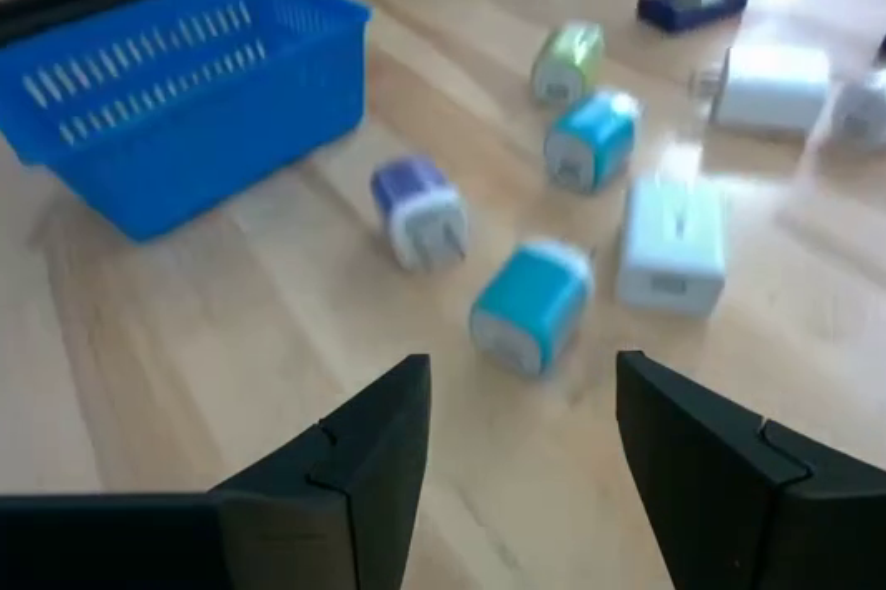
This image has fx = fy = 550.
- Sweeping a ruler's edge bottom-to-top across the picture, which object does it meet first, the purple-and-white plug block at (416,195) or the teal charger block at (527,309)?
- The teal charger block
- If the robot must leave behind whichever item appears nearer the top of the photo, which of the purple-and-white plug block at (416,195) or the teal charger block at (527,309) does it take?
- The teal charger block
